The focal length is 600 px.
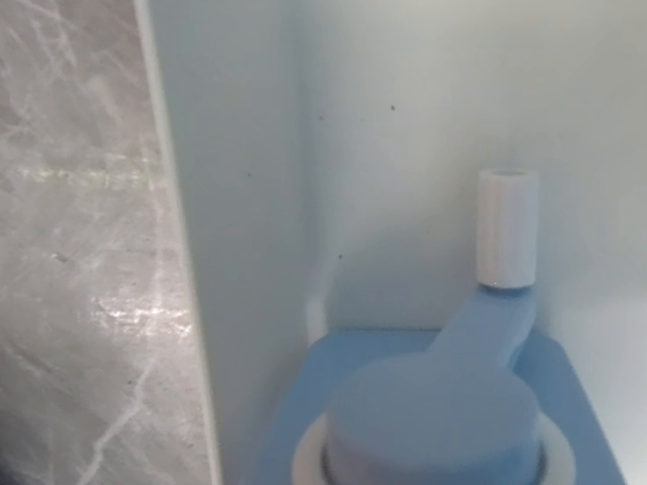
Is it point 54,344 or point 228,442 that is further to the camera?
point 54,344

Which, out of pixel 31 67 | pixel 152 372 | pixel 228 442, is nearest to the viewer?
pixel 228 442

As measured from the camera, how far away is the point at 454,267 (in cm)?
12.4

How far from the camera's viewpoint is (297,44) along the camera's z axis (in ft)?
0.377

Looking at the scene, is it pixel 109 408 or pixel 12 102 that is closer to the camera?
pixel 12 102

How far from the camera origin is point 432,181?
0.119 m

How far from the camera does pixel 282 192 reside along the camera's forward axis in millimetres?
119

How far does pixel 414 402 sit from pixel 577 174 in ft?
0.206

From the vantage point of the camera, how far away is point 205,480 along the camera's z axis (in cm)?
16.3

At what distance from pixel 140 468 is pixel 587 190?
0.421 ft

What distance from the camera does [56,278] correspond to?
0.149m

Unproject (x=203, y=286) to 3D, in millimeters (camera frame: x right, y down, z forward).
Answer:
(-17, 6, 95)

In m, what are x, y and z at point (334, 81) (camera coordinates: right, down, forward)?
(0.003, -0.029, 0.116)

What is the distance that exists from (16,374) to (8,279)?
24 millimetres

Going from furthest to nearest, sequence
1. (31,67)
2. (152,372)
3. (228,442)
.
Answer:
1. (152,372)
2. (31,67)
3. (228,442)

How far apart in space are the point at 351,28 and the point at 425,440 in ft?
0.243

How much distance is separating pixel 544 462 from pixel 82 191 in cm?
10.9

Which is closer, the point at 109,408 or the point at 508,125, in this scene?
the point at 508,125

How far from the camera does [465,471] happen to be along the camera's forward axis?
6.3cm

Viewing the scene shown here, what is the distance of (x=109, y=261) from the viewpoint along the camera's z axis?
145 mm

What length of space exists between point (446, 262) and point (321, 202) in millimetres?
28

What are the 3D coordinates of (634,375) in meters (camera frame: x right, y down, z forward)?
(0.070, 0.028, 0.124)

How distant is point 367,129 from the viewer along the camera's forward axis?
0.118 m
